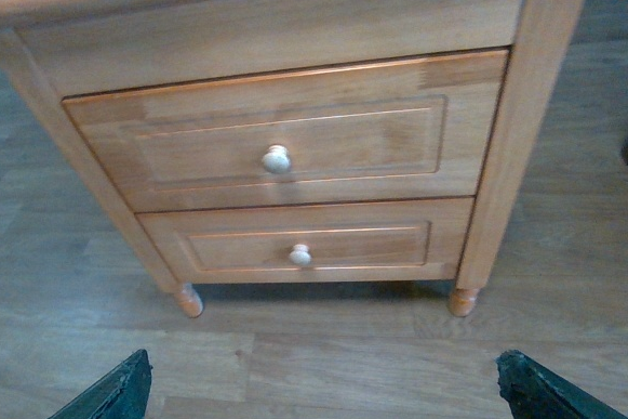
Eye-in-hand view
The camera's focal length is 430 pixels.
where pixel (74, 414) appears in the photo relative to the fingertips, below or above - below
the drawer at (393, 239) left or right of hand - right
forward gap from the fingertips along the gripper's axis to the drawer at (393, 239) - 362 millimeters
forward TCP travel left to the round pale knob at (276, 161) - 309 millimeters
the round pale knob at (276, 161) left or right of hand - left
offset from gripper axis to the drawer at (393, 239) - right 117 millimeters and down 152 millimeters
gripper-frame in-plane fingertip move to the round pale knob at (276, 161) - left 15 millimeters and down 46 millimeters
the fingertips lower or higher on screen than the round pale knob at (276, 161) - lower
